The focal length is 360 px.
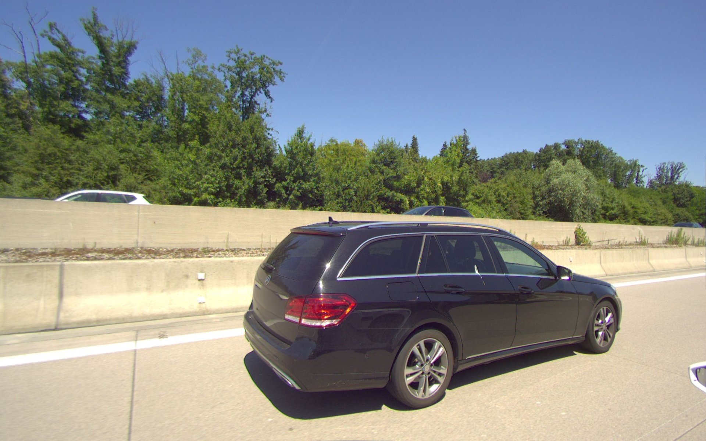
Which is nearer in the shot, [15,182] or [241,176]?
[15,182]

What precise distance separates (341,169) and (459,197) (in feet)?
47.6

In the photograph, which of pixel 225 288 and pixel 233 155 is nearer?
pixel 225 288

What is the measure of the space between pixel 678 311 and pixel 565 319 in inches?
104

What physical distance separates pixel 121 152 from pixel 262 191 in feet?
35.0

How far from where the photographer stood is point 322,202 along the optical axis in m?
32.7

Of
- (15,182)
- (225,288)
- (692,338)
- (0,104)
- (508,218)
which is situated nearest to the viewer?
(225,288)

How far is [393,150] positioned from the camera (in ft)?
125

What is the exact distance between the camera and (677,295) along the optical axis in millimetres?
8290

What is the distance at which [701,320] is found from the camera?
6.12m

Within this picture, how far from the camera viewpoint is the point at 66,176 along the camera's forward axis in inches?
947

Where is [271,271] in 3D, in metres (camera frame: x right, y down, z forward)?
(-0.59, 0.32, 2.53)

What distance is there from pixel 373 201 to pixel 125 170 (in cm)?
2079

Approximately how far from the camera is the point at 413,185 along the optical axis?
122 ft

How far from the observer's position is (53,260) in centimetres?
597

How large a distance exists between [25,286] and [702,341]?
8.94 meters

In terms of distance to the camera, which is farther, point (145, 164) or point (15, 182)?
point (145, 164)

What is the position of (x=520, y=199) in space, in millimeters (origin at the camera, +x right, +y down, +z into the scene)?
(21616, -3032, 47356)

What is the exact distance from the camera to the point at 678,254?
15.5m

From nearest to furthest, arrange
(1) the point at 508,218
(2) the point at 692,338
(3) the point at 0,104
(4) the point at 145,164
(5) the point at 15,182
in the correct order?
1. (2) the point at 692,338
2. (1) the point at 508,218
3. (5) the point at 15,182
4. (4) the point at 145,164
5. (3) the point at 0,104

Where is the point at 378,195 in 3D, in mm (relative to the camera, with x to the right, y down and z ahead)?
(2278, -2697, 36776)

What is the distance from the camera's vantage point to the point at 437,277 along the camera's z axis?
11.7ft

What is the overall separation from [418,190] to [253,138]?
1674cm
